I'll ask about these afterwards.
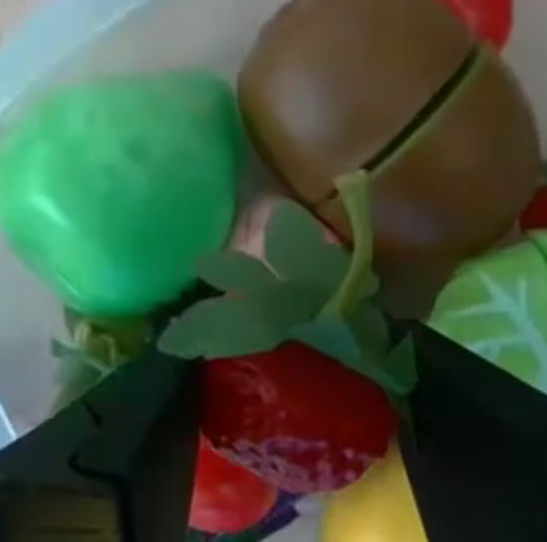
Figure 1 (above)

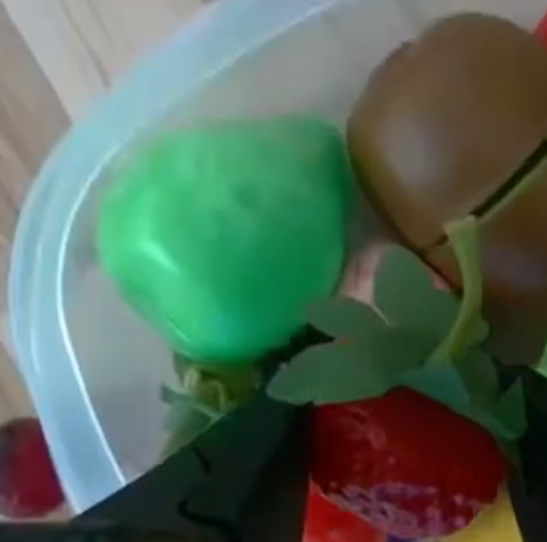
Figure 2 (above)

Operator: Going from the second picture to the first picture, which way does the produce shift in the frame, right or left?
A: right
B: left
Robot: B
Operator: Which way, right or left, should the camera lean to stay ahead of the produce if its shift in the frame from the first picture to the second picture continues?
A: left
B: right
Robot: B
